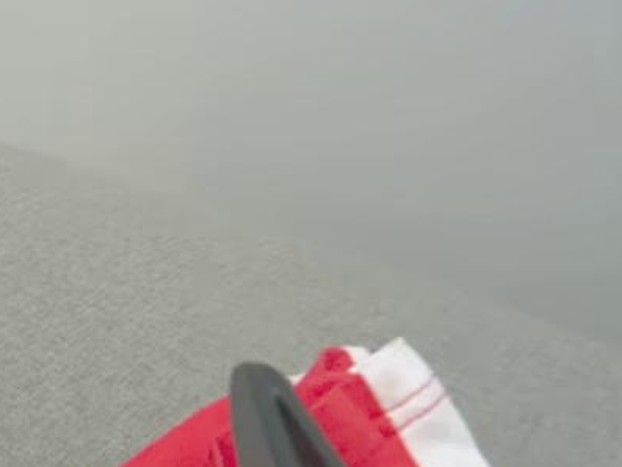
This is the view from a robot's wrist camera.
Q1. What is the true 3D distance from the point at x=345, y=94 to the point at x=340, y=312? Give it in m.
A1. 0.363 m

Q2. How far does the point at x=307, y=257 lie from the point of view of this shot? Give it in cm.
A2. 37.8 cm

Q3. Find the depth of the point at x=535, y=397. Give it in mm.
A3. 297 mm

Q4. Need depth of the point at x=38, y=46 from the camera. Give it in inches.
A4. 32.9 in

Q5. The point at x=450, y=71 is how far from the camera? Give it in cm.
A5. 61.6 cm

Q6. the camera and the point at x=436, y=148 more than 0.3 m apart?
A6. yes

